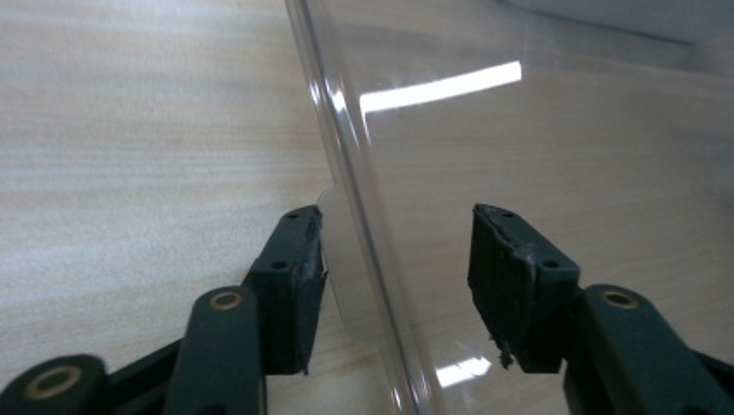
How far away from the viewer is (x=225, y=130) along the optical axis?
0.460 feet

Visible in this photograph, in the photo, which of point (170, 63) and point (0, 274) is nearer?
point (0, 274)

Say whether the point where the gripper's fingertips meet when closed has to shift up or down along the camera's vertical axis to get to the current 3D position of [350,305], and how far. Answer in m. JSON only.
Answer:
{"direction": "down", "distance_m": 0.028}

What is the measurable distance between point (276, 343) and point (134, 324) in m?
0.062

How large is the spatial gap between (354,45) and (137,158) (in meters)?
0.111

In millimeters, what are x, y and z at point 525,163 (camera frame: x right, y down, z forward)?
(92, -26, 218)

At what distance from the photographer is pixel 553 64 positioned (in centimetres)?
25.6

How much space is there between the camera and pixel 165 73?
5.42 inches

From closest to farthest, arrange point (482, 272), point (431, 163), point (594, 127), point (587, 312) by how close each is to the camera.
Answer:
point (587, 312) → point (482, 272) → point (431, 163) → point (594, 127)

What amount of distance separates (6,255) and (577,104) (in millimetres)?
300

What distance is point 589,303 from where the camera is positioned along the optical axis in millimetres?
64

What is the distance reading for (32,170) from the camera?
10.8cm

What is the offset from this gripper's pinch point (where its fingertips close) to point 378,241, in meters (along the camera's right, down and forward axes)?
(-0.005, 0.007, 0.048)

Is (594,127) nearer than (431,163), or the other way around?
(431,163)

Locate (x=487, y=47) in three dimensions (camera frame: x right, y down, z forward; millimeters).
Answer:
(74, -98, 229)

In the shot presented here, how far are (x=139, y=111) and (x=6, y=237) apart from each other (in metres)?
0.053

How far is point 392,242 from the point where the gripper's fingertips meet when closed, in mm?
52

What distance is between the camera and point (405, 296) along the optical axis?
160 millimetres

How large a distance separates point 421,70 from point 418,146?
0.045 metres

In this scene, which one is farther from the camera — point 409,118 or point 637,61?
point 637,61

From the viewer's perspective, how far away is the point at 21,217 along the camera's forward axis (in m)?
0.104

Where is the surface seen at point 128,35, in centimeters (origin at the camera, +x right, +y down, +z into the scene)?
(-8.8, -6.4, 13.7)

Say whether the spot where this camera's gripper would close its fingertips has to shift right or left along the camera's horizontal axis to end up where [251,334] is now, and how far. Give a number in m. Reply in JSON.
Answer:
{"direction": "left", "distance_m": 0.027}

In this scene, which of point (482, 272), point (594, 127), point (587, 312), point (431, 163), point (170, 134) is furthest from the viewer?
point (594, 127)

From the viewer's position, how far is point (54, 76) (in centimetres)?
12.0

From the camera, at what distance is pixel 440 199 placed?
18.4 centimetres

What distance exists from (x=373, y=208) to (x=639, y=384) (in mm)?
123
